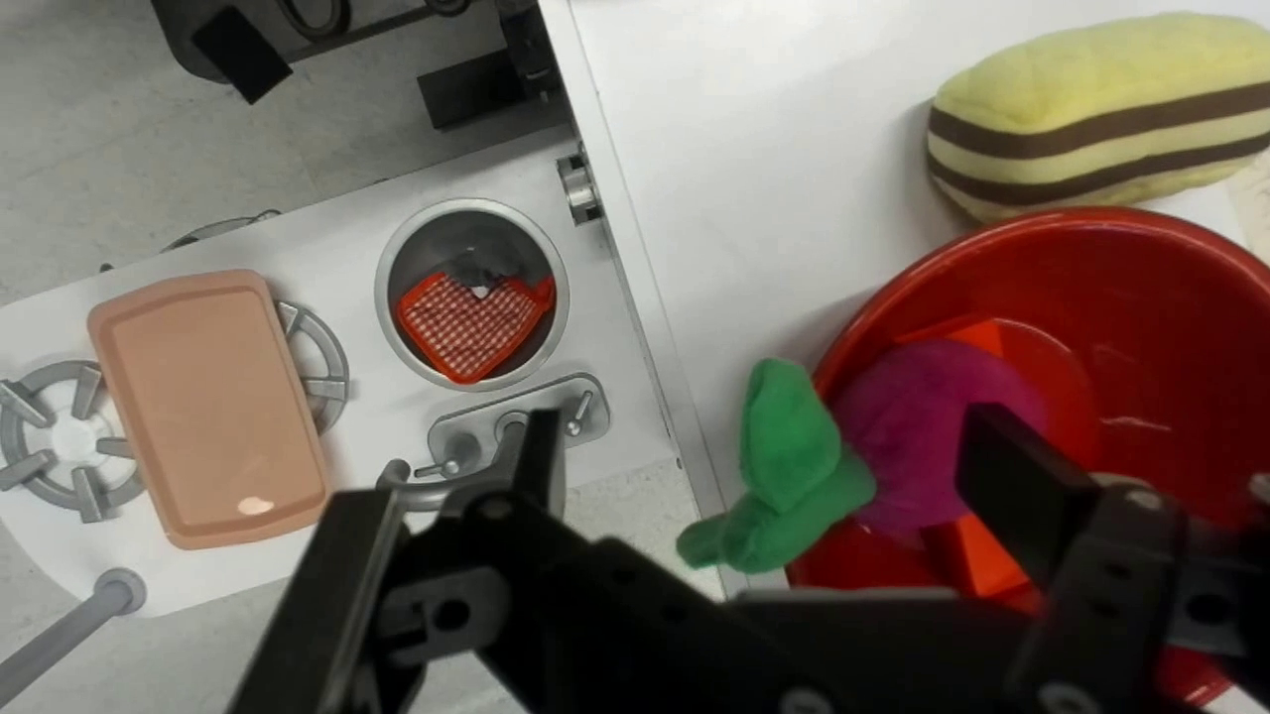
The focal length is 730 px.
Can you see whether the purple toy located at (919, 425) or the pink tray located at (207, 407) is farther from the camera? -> the pink tray
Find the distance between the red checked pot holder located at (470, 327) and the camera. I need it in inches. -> 25 inches
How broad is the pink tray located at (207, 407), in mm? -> 151 millimetres
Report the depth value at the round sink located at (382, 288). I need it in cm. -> 61 centimetres
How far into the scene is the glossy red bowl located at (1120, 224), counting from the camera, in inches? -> 7 inches
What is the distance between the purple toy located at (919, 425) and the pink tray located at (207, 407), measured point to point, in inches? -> 23 inches
